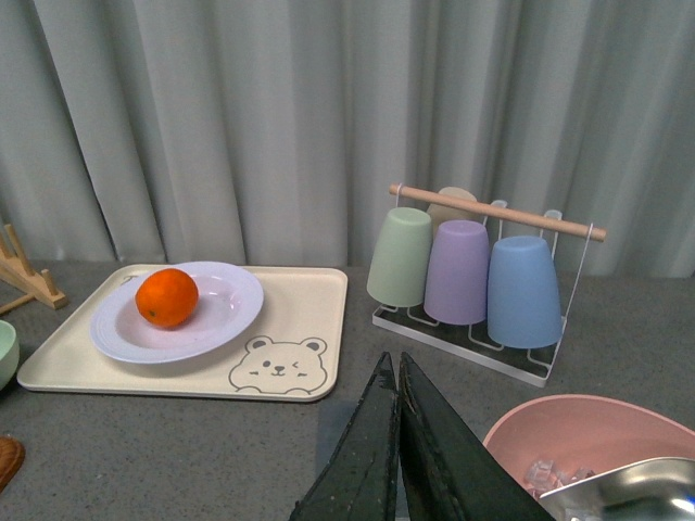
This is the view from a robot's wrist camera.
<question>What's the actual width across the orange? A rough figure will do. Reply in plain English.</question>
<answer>It measures about 76 millimetres.</answer>
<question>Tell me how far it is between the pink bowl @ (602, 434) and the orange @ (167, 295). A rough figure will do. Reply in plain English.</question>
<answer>My estimate is 496 millimetres.</answer>
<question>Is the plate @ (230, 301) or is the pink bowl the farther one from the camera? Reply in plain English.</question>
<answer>The plate is more distant.</answer>
